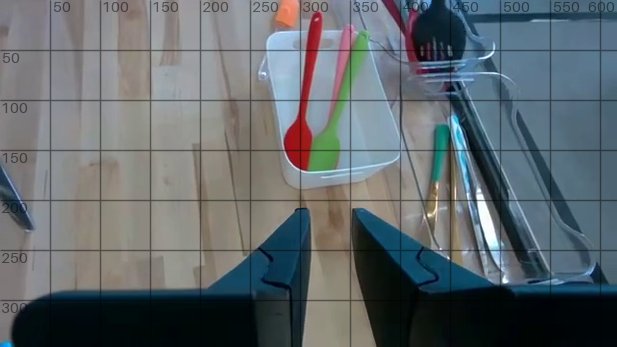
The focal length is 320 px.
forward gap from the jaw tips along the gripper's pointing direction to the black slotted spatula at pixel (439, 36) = 0.389 meters
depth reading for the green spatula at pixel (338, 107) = 0.409 meters
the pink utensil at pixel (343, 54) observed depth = 0.412 meters
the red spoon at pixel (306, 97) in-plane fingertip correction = left: 0.013 meters, then up: 0.002 meters
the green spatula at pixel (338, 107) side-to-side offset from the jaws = right: 0.029 meters
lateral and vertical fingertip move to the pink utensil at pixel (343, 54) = right: 0.036 meters, then up: 0.054 meters
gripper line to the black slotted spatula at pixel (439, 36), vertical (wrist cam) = up: 0.078 meters
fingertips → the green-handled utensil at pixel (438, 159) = 0.390 meters
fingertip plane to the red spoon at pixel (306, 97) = 0.317 meters
